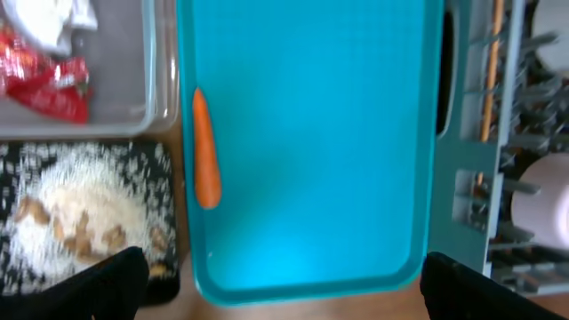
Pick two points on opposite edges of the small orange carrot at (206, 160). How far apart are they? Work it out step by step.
Actual size ≈ 12.4 cm
Edges: (204, 96), (209, 208)
Size in the image = √((209 - 204)² + (208 - 96)²) = 112 px
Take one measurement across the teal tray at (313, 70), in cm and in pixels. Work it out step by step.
Actual size ≈ 30.2 cm
Edges: (185, 152), (432, 152)
Size in the image = 432 - 185 = 247 px
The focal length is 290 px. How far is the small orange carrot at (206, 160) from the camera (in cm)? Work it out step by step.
Distance from the camera = focal length × actual size / size in the image = 290 × 12.4 / 112 = 32.1 cm
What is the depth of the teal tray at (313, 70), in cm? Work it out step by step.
Distance from the camera = focal length × actual size / size in the image = 290 × 30.2 / 247 = 35.5 cm
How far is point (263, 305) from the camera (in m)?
0.38
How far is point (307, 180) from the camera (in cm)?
35.9
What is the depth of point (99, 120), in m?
0.31
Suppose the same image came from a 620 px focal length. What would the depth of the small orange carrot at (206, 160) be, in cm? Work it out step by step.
Distance from the camera = focal length × actual size / size in the image = 620 × 12.4 / 112 = 68.6 cm
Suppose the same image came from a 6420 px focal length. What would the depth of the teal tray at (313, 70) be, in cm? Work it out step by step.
Distance from the camera = focal length × actual size / size in the image = 6420 × 30.2 / 247 = 785.0 cm
